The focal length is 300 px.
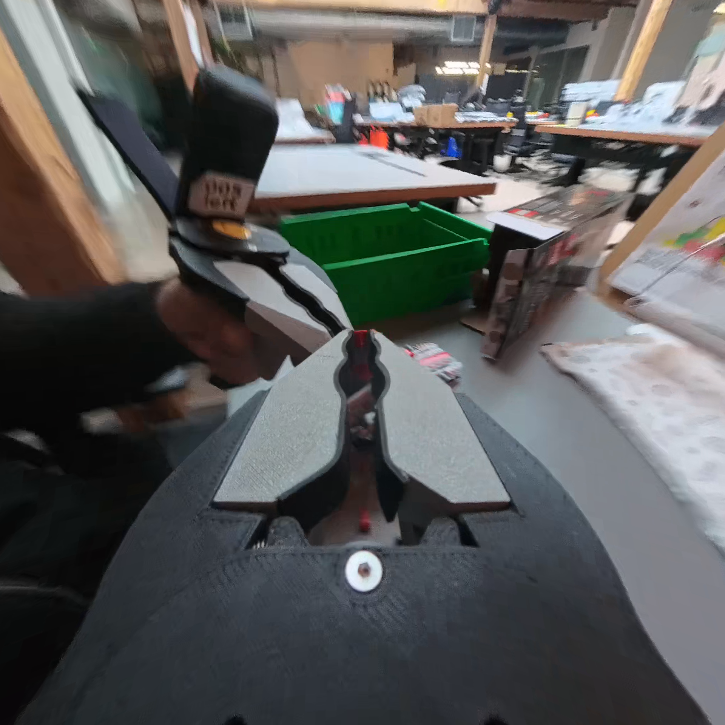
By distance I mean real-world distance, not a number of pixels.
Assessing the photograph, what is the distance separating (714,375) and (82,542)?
599 millimetres

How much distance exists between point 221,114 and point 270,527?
0.208 meters

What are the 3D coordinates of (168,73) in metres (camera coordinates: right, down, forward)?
(-3.013, -4.477, 4.717)

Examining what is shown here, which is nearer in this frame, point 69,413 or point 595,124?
point 69,413

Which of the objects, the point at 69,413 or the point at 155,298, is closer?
the point at 155,298

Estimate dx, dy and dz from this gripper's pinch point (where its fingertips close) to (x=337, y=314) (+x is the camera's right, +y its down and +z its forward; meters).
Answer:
(-0.014, -0.014, 0.023)

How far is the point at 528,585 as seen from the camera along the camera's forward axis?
0.048m

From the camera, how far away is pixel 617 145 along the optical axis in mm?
1676

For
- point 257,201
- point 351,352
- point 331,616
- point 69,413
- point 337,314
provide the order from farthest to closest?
point 257,201 > point 69,413 > point 337,314 > point 351,352 > point 331,616

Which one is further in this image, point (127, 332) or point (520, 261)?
point (520, 261)

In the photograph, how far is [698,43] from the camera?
16.046 ft

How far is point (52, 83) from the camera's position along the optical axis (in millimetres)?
3078

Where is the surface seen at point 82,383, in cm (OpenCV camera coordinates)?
(-26.5, 2.0, 28.8)

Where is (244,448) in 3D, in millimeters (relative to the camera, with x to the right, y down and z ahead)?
(-30, 21, 76)

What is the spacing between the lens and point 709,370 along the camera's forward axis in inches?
13.39

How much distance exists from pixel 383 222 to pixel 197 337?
1.492ft

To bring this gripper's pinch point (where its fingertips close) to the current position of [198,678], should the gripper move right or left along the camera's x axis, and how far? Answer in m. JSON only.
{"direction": "left", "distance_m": 0.021}

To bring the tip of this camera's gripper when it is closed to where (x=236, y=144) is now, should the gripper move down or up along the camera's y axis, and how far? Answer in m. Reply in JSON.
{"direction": "up", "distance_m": 0.117}

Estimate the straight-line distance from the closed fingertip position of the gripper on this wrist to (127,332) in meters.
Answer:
0.240

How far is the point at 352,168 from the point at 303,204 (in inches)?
17.21

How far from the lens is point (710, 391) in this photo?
316mm

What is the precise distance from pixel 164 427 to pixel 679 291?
0.667m

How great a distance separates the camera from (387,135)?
447.3cm

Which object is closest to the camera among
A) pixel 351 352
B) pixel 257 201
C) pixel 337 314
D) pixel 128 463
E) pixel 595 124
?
pixel 351 352

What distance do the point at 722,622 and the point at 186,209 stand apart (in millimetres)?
439

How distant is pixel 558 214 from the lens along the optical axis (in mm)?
391

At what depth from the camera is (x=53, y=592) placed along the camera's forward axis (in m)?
0.183
